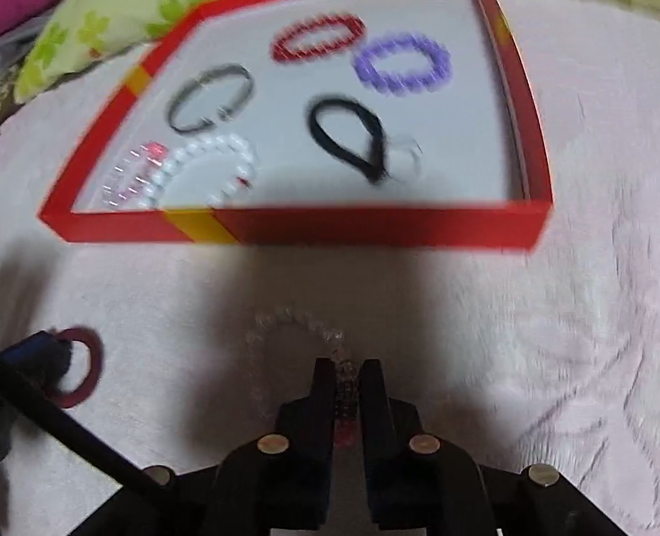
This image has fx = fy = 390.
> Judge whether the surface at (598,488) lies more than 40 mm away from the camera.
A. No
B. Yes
B
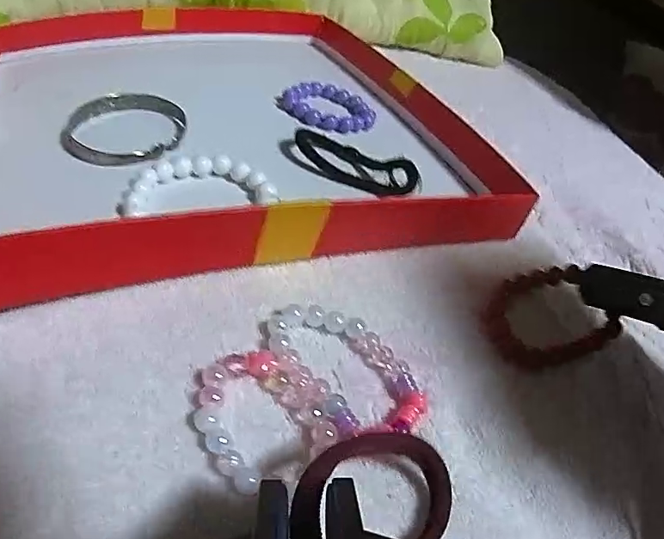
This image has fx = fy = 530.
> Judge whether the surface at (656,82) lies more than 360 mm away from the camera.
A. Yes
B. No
A
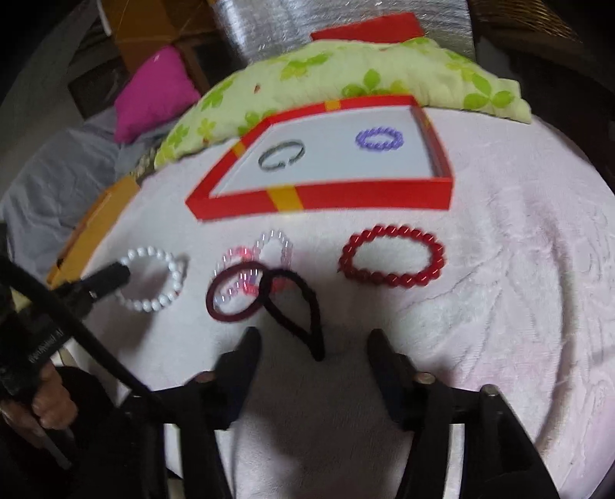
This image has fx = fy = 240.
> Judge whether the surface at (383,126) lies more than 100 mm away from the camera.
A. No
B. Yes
B
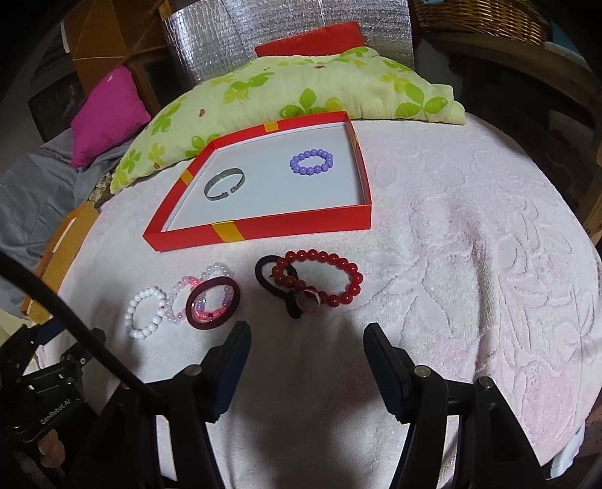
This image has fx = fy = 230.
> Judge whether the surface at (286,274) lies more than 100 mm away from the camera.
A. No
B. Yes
B
